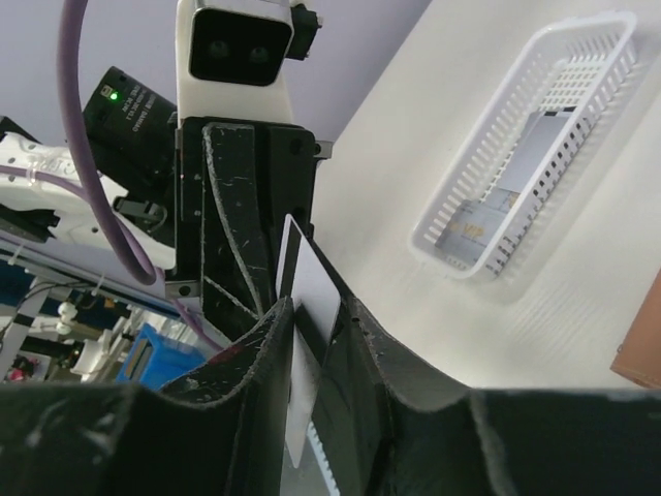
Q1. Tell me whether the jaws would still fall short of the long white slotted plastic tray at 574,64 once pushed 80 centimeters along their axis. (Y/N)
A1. N

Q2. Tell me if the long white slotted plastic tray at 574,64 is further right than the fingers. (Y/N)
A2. Y

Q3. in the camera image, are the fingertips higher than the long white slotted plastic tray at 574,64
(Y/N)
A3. N

